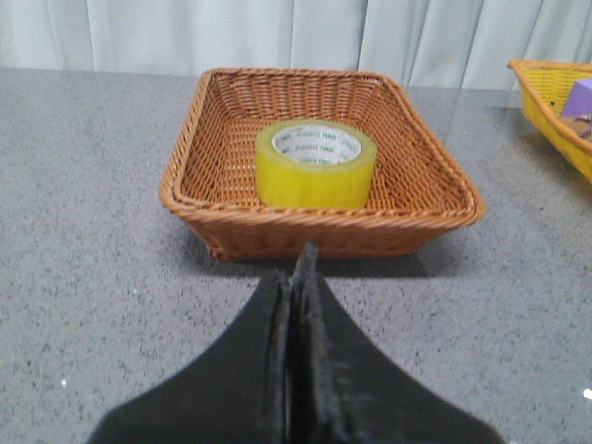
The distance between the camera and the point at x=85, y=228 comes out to 38.9 centimetres.
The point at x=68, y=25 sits 69.5 centimetres from the camera.
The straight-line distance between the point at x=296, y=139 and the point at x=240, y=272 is 15.6 centimetres.
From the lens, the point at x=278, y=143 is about 43.1 centimetres away.
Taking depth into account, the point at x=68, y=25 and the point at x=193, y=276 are 54.5 centimetres apart.
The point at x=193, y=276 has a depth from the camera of 34.8 centimetres.
